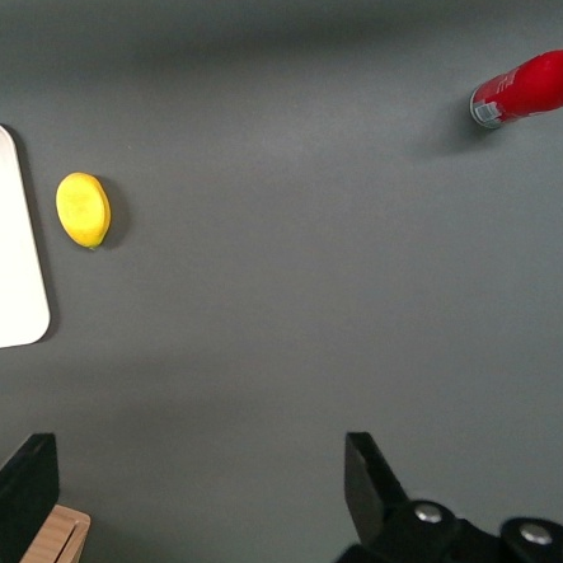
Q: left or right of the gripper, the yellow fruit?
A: left
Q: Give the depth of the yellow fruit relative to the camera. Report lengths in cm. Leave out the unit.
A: 54.7
